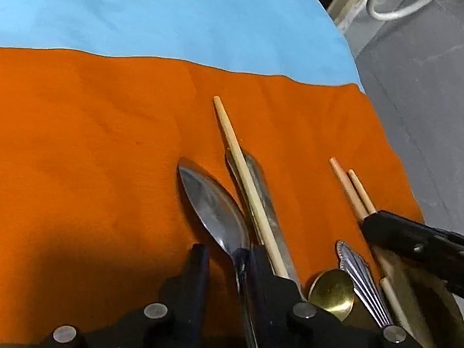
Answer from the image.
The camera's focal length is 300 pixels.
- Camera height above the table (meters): 0.116
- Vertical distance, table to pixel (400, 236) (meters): 0.024
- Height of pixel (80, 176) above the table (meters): 0.000
